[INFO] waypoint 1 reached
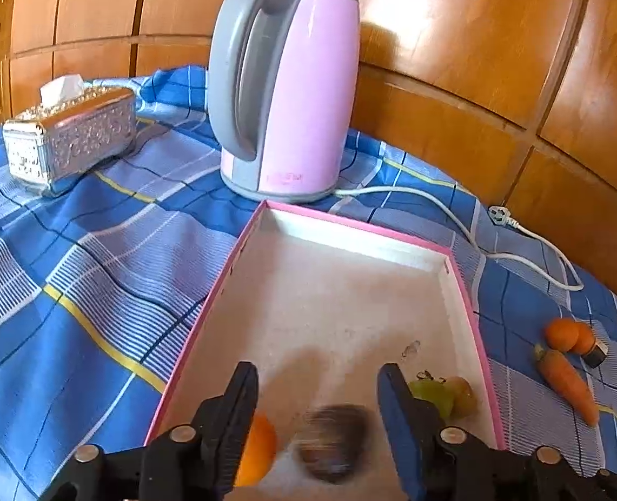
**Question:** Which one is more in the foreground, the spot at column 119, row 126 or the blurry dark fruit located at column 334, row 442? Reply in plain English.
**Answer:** Closer: the blurry dark fruit located at column 334, row 442

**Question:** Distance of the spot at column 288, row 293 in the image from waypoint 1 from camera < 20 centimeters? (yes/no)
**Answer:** No.

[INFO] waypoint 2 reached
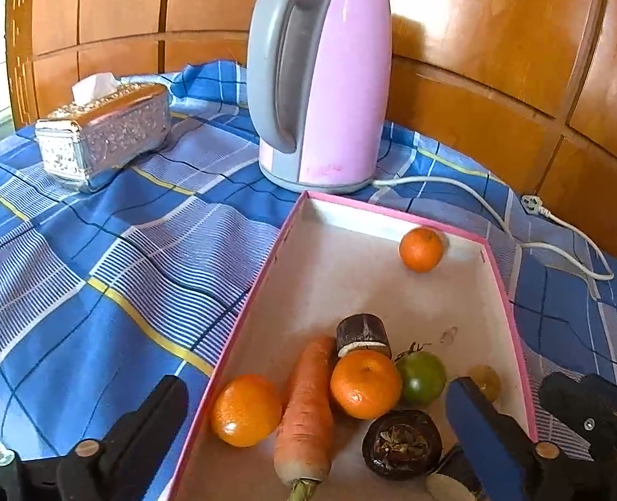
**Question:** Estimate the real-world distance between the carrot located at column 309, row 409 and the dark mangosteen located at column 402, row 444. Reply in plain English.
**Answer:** It's about 5.1 centimeters.

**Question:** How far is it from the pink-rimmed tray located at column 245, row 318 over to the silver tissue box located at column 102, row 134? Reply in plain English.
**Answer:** Estimated: 29.7 centimeters.

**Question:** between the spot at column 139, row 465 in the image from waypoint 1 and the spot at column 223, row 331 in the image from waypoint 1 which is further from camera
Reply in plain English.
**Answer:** The spot at column 223, row 331 in the image from waypoint 1 sits farther back.

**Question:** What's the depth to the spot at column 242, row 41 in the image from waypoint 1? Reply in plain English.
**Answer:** I'd estimate 21.6 centimeters.

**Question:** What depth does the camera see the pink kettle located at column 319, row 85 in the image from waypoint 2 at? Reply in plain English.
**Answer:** Depth: 28.5 centimeters.

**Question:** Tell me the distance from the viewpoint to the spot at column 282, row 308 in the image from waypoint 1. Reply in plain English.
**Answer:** 23.6 centimeters, roughly.

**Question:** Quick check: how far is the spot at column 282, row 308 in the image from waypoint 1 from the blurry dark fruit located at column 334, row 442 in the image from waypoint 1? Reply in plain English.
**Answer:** About 10.7 centimeters, straight-line.

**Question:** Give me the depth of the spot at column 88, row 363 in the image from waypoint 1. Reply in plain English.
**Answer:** 16.2 centimeters or so.

